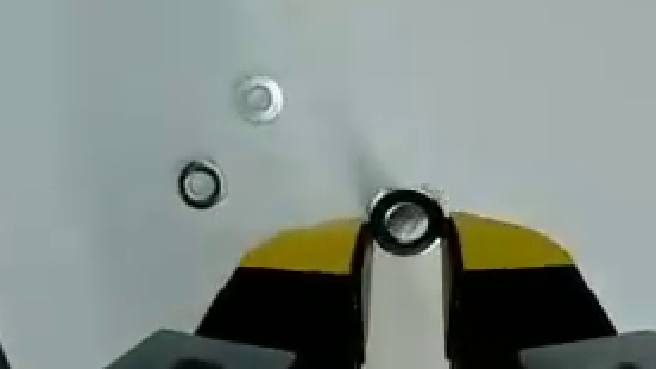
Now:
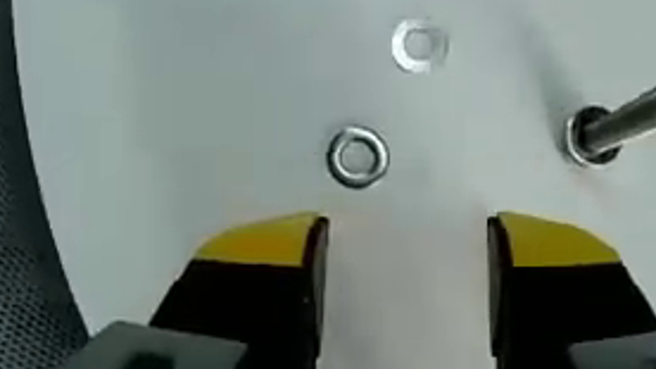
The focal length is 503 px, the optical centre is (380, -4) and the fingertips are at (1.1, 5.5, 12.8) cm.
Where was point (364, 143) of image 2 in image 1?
[209, 173]
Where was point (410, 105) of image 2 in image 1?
[246, 147]
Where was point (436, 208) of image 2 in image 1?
[261, 231]
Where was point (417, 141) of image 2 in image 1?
[251, 176]
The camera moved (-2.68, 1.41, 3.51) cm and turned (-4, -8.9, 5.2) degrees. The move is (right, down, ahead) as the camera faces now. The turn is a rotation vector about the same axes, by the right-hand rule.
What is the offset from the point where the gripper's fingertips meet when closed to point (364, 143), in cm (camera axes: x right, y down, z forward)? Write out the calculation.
Match in image 1: (209, 173)
Lens distortion: too large to triangulate
Depth by eye: about 15.5 cm
Right of the camera: about -0.5 cm
Down from the camera: about 4.7 cm
From the fingertips = (right, down, depth) - fingertips = (-0.5, 4.7, 15.5) - (1.1, 5.5, 12.8) = (-1.6, -0.8, 2.7) cm
Would closing now pinch that exact spot? no
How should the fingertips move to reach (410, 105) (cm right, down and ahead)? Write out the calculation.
Match in image 1: (246, 147)
Lens distortion: too large to triangulate
Depth by eye: about 16.0 cm
Right of the camera = (x - centre x) * depth / focal length = (410 - 380) * 16.0 / 503 = 1.0 cm
Down from the camera = (y - centre y) * depth / focal length = (105 - (-4)) * 16.0 / 503 = 3.5 cm
From the fingertips = (right, down, depth) - fingertips = (1.0, 3.5, 16.0) - (1.1, 5.5, 12.8) = (-0.1, -2.0, 3.2) cm
Would closing now pinch that exact spot? no
